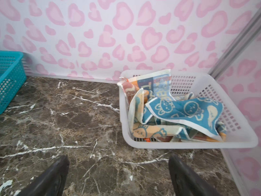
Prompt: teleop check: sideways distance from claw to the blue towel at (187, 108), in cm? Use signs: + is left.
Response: -25.8

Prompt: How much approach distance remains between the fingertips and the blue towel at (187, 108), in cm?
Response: 27.7

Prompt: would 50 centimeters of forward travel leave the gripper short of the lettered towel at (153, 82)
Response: Nope.

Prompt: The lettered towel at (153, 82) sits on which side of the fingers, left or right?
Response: right

